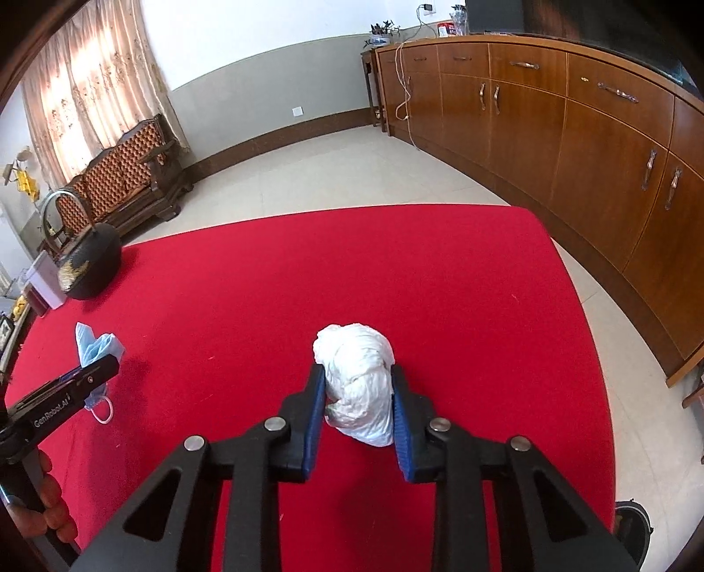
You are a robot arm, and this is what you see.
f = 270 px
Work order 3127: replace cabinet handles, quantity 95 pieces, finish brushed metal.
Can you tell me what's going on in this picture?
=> A gripper holds a crumpled white wad over a red-covered table in a room with wooden cabinets and a carved wooden sofa, while a second gripper at the left holds a light blue face mask.
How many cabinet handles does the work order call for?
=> The work order calls for 95 pieces.
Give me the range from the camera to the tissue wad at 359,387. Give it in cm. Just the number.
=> 9.4
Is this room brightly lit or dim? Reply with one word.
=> Bright
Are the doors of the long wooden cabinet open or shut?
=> They are shut
